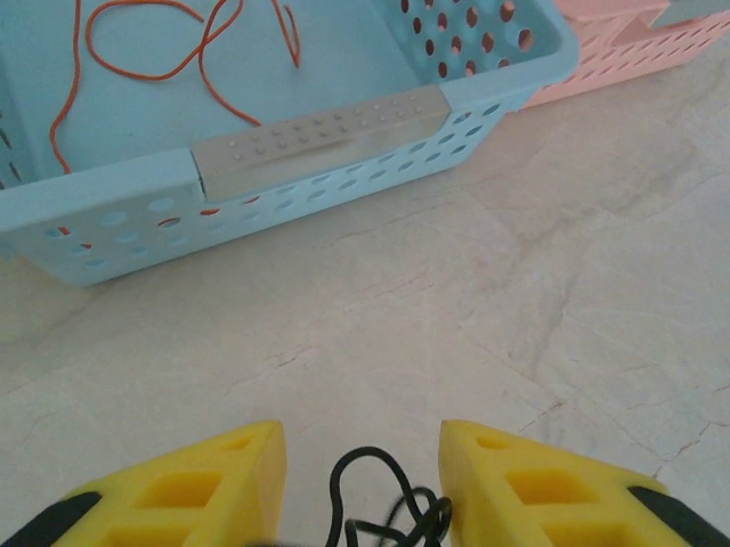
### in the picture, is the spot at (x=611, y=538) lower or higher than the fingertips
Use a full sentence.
The spot at (x=611, y=538) is lower in the picture.

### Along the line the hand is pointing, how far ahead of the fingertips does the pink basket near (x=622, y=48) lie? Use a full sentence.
Only counting the approach direction, the pink basket near (x=622, y=48) is forward of the fingertip plane by 19.0 cm.

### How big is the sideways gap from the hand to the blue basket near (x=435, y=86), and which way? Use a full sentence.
The side offset from the fingertips to the blue basket near (x=435, y=86) works out to 2.4 cm right.

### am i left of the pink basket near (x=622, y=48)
yes

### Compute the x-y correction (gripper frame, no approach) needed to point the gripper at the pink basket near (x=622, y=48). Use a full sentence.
The in-plane displacement from the gripper axis to the pink basket near (x=622, y=48) amounts to 13.7 cm right and 7.7 cm up.

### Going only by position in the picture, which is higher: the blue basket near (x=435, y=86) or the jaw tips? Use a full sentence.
In the picture, the blue basket near (x=435, y=86) appears higher than the jaw tips.

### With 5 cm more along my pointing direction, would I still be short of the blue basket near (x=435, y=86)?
yes

